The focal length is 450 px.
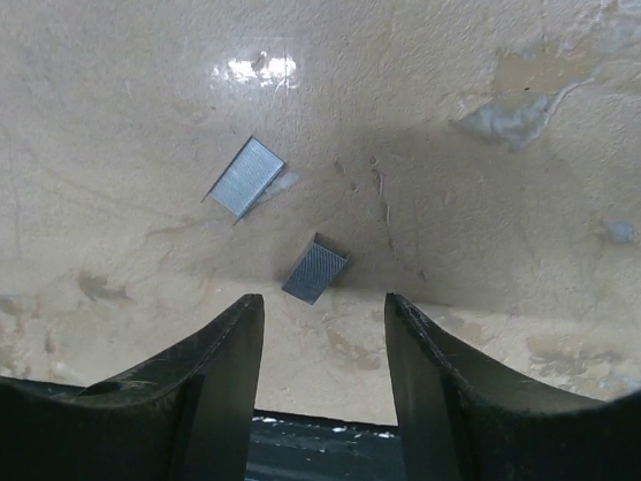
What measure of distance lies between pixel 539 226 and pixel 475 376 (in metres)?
0.067

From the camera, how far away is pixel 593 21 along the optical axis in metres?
0.098

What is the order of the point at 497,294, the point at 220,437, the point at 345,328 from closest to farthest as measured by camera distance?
the point at 220,437 < the point at 497,294 < the point at 345,328

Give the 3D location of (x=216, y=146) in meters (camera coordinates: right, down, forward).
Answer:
(-0.031, -0.028, 0.135)

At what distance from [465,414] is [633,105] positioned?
0.089m

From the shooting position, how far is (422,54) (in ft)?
0.359

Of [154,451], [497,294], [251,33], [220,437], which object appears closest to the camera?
[154,451]

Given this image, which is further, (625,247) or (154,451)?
(625,247)

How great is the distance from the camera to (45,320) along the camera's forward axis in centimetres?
20.3

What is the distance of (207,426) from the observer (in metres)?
0.082

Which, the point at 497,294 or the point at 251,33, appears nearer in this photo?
the point at 251,33

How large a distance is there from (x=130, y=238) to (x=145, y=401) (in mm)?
113

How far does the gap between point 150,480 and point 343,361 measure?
124mm

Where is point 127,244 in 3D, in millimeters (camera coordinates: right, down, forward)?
(-71, 2, 166)

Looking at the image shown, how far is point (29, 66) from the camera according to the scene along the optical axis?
0.132 meters

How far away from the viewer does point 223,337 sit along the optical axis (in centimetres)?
10.3

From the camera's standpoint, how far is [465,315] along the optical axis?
0.505 feet

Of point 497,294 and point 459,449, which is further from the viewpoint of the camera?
point 497,294

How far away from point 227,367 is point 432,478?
4.7cm

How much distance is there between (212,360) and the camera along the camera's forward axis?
9.0 centimetres

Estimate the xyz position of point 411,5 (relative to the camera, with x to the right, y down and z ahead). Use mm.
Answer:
(21, -54, 104)

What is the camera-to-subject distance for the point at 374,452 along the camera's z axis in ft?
0.683

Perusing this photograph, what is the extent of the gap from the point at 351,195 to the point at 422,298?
4.5cm
